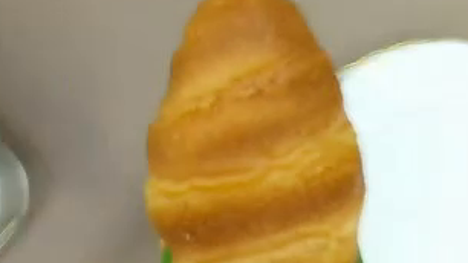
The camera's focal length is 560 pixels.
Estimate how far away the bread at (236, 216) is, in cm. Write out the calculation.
Real span ≈ 4.6 cm
Endpoints: (147, 212), (358, 223)
Span in the image = √((358 - 147)² + (223 - 212)²) = 211 px
Depth = focal length · real span / span in the image = 560 · 4.6 / 211 = 12.2 cm
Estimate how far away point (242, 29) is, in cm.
11.6
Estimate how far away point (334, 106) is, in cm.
11.8
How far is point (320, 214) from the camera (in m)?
0.114
